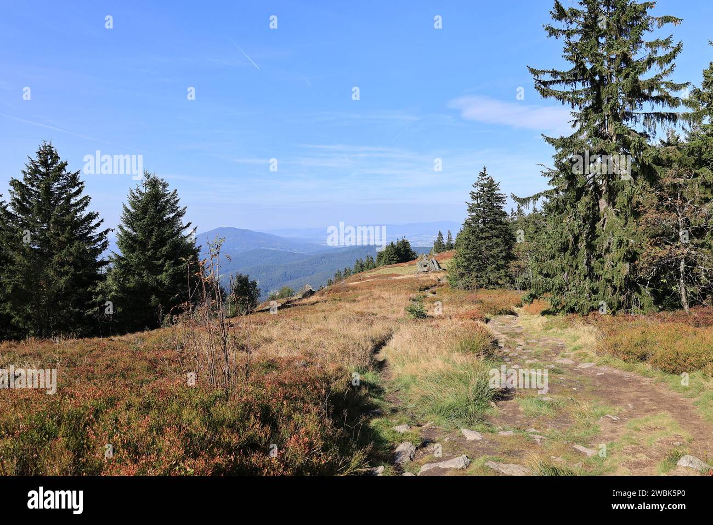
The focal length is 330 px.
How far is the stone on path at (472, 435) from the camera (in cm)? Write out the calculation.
Edge pixels: (461, 431), (482, 437)
Actual size ≈ 37.4 cm
Size in pixels = sqrt((482 - 461)^2 + (437 - 431)^2) = 22 px
Distance = focal length * actual size / size in pixels = 330 * 37.4 / 22 = 561.0 cm
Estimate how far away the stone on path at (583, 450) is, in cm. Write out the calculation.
Edge pixels: (573, 447), (597, 454)
Actual size ≈ 35.3 cm
Size in pixels = sqrt((597 - 573)^2 + (454 - 447)^2) = 25 px
Distance = focal length * actual size / size in pixels = 330 * 35.3 / 25 = 466.0 cm
